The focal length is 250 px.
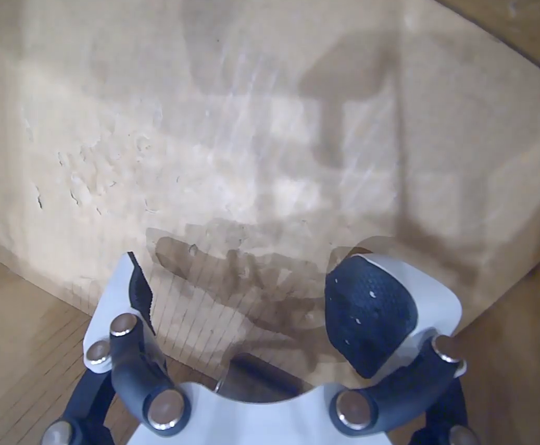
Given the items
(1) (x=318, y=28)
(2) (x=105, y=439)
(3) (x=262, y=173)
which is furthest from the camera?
(3) (x=262, y=173)

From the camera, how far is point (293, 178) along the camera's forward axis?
136 mm

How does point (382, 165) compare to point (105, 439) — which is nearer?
point (105, 439)

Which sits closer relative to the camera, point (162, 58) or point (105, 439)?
point (105, 439)

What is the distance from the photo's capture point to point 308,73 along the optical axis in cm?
11.4

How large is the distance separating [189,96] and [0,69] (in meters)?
0.118

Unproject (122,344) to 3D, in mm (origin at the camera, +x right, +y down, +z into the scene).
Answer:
(-47, 39, 79)

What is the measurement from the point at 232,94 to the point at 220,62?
15 mm

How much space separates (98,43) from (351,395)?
181 mm

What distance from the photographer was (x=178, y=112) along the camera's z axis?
0.430 feet

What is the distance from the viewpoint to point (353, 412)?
0.060 m

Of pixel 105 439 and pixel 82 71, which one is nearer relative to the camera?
pixel 105 439

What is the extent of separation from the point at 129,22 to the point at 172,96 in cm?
3.8

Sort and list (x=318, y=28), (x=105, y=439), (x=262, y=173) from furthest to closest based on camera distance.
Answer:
1. (x=262, y=173)
2. (x=318, y=28)
3. (x=105, y=439)

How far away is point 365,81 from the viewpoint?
0.364ft

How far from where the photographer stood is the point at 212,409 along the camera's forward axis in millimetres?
63

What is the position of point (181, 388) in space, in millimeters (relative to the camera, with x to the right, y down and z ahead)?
(-24, 45, 66)

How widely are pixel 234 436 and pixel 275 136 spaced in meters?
0.117

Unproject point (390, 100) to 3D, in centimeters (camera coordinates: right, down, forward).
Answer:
(5.4, -5.4, 11.3)

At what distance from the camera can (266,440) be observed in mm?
59

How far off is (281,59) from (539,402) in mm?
203

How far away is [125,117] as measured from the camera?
137 mm

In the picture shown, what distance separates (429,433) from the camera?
74 millimetres
